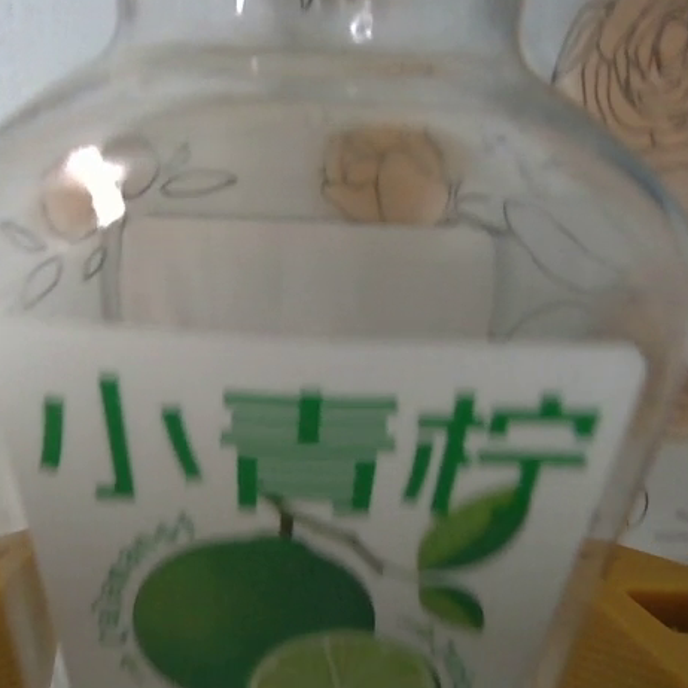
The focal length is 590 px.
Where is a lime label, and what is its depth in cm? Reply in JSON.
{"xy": [311, 432], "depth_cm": 5.0}
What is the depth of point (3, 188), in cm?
8.1
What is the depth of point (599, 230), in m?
0.081
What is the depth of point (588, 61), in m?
0.073
